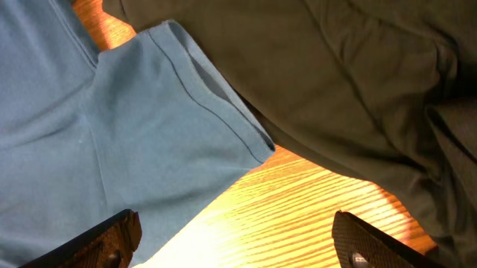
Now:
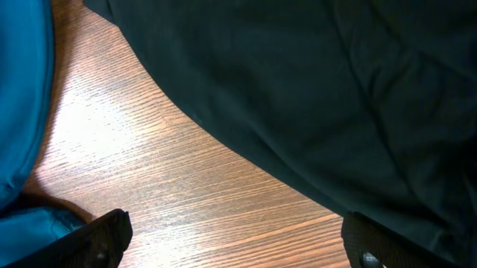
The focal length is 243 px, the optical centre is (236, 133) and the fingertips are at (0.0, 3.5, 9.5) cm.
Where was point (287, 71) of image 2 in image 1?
[270, 48]
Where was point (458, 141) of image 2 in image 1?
[422, 92]
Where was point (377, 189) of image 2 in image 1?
[360, 144]
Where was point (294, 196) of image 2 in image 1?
[288, 157]
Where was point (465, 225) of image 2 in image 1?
[439, 167]
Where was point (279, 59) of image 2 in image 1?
[262, 39]
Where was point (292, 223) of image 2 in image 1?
[289, 182]
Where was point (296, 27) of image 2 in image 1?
[273, 11]
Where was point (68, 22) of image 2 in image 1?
[92, 26]
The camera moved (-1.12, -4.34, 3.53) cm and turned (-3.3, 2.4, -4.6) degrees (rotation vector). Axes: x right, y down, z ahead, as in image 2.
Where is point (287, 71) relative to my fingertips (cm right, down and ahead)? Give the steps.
Match in image 1: (270, 48)
Lens distortion: small
With the camera's turn undone = (270, 48) rotated by (3.3, -2.4, 4.6) degrees = (268, 35)
Parallax in y = 35 - 71 = -36 px
Pixels from centre = 35 - 133 = -98 px
Depth = (focal length * move down - pixels from centre * move ahead) / parallax = (243 * (-4.34) - (-98) * 3.53) / (-36) = (-1054.62 - (-345.94)) / (-36) = -708.68 / (-36) = 19.7 cm
Right of the camera = (x - centre x) * depth / focal length = (287 - 236) * 19.7 / 243 = 4.1 cm
Down from the camera = (y - centre y) * depth / focal length = (71 - 133) * 19.7 / 243 = -5.0 cm
Offset = (right, down, depth) - fingertips = (4.1, -5.0, 19.7) - (0.0, 3.5, 9.5) = (4.1, -8.5, 10.2) cm
Is that point where the fingertips would close? no
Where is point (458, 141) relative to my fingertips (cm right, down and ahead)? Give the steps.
Match in image 1: (422, 92)
Lens distortion: small
With the camera's turn undone = (422, 92) rotated by (3.3, -2.4, 4.6) degrees = (411, 93)
Parallax in y = 93 - 141 = -48 px
Pixels from centre = 93 - 133 = -40 px
Depth = (focal length * move down - pixels from centre * move ahead) / parallax = (243 * (-4.34) - (-40) * 3.53) / (-48) = (-1054.62 - (-141.2)) / (-48) = -913.42 / (-48) = 19.0 cm
Right of the camera: about 17.7 cm
Down from the camera: about 0.6 cm
Offset = (right, down, depth) - fingertips = (17.7, 0.6, 19.0) - (0.0, 3.5, 9.5) = (17.7, -2.9, 9.5) cm
Is that point where the fingertips would close? no
